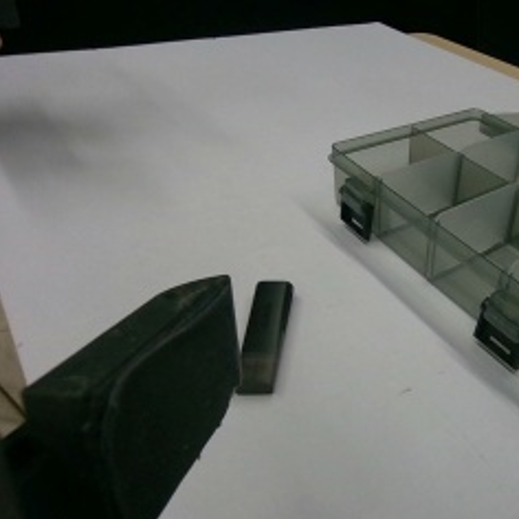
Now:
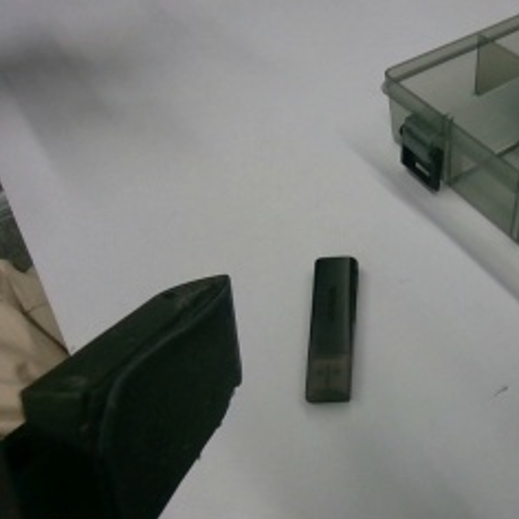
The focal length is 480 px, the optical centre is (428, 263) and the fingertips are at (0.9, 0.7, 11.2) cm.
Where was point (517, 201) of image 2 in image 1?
[429, 243]
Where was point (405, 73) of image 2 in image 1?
[350, 148]
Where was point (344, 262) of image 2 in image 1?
[281, 286]
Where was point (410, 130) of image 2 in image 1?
[347, 189]
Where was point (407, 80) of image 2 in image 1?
[352, 154]
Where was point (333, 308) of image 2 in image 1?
[267, 319]
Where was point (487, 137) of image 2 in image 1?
[412, 201]
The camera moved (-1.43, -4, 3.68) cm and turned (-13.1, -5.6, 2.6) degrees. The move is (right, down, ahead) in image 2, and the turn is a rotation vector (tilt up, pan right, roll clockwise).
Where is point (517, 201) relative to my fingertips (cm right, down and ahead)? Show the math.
Same point in image 1: (429, 243)
Lens distortion: small
Corrected for the turn = (429, 243) rotated by (13.1, 5.6, -2.6) degrees = (474, 128)
Shift in y = 128 - 201 = -73 px
Pixels from centre = 128 - 263 = -135 px
Depth = (focal length × move down - pixels from centre × move ahead) / shift = (480 × (-4) - (-135) × 3.68) / (-73) = (-1920 - (-496.8)) / (-73) = -1423.2 / (-73) = 19.5 cm
Right of the camera = (x - centre x) × depth / focal length = (517 - 428) × 19.5 / 480 = 3.6 cm
Down from the camera = (y - centre y) × depth / focal length = (201 - 263) × 19.5 / 480 = -2.5 cm
Offset = (right, down, depth) - fingertips = (3.6, -2.5, 19.5) - (0.9, 0.7, 11.2) = (2.7, -3.2, 8.3) cm
Would closing now pinch that exact spot? no
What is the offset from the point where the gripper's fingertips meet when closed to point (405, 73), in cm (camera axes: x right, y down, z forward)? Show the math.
Same point in image 1: (350, 148)
Lens distortion: small
Corrected for the turn = (350, 148) rotated by (13.1, 5.6, -2.6) degrees = (385, 28)
Shift in y = 28 - 73 = -45 px
Pixels from centre = 28 - 263 = -235 px
Depth = (focal length × move down - pixels from centre × move ahead) / shift = (480 × (-4) - (-235) × 3.68) / (-45) = (-1920 - (-864.8)) / (-45) = -1055.2 / (-45) = 23.4 cm
Right of the camera = (x - centre x) × depth / focal length = (405 - 428) × 23.4 / 480 = -1.1 cm
Down from the camera = (y - centre y) × depth / focal length = (73 - 263) × 23.4 / 480 = -9.3 cm
Offset = (right, down, depth) - fingertips = (-1.1, -9.3, 23.4) - (0.9, 0.7, 11.2) = (-2.0, -10.0, 12.2) cm
Would closing now pinch that exact spot? no
